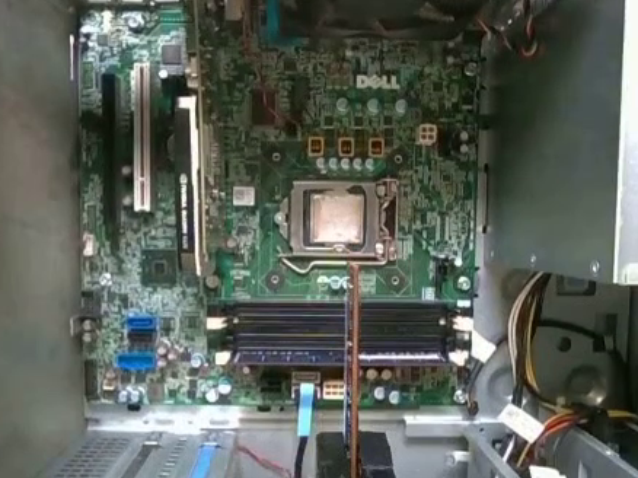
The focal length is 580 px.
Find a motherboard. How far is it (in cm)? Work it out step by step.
Pixel: (255, 162)
Opposite edges: (81, 197), (476, 204)
Apparent size = √((476 − 81)² + (204 − 197)²) = 395 px
True size ≈ 24.4 cm
Distance = focal length × true size / apparent size = 580 × 24.4 / 395 = 35.8 cm
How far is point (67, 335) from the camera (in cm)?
34.2
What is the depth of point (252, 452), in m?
0.386
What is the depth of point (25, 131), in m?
0.290
